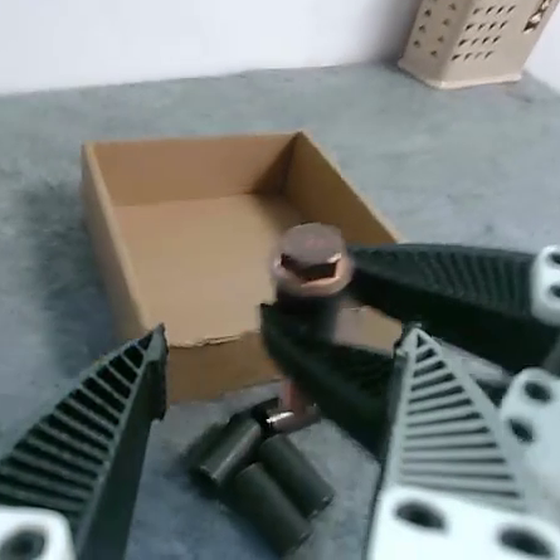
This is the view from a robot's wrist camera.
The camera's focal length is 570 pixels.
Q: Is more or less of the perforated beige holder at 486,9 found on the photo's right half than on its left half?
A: more
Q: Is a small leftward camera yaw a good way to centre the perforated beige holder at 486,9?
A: no
